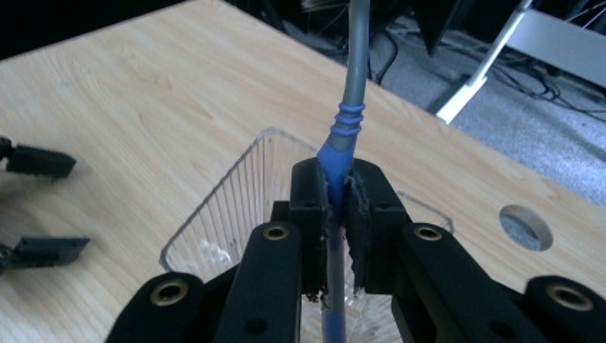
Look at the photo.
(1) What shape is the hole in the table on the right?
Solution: The hole in the table is round.
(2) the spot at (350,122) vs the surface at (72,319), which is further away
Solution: The surface at (72,319) sits farther back.
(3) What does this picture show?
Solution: It shows a black gripper holding a grey and blue cable-like object over a clear container on a light wooden table.
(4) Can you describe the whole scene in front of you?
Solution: My black gripper is holding a grey and blue cable-like object above a clear ribbed container on a light wood table. Another pair of black gripper-like fingers is visible at the left edge. Beyond the table there is a grey carpet with dark cables on it.
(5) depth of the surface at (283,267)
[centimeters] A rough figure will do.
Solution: Looks like 6 cm.
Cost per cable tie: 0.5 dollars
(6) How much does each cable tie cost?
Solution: Each cable tie costs 0.5 dollars.
